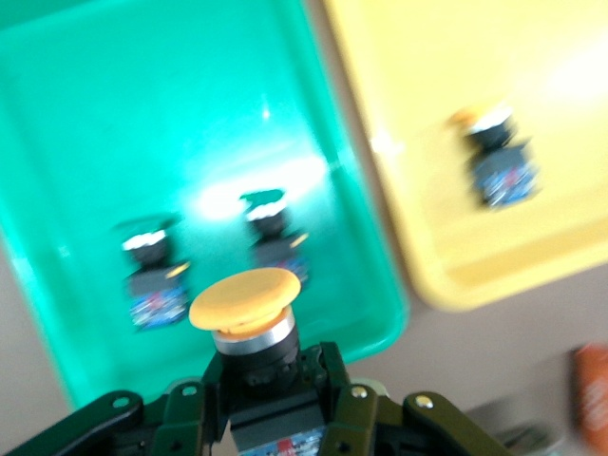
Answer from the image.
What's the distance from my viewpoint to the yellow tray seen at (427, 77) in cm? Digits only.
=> 28.7
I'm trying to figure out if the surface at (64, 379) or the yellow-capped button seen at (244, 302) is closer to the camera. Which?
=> yellow-capped button seen at (244, 302)
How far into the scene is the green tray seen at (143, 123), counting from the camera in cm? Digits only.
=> 28.0
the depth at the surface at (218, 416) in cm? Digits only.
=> 12.5
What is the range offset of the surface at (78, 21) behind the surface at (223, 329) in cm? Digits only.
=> 14.3
